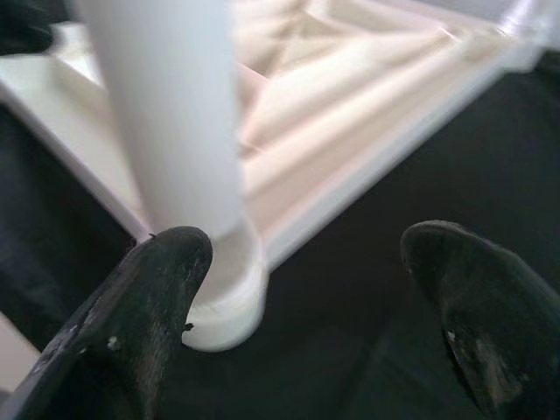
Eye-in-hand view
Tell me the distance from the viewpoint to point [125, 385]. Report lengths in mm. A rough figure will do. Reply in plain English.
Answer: 60 mm or so.
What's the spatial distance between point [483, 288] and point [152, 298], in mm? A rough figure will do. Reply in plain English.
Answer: Straight line: 65 mm.
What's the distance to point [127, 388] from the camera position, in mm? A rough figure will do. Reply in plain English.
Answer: That's 60 mm.
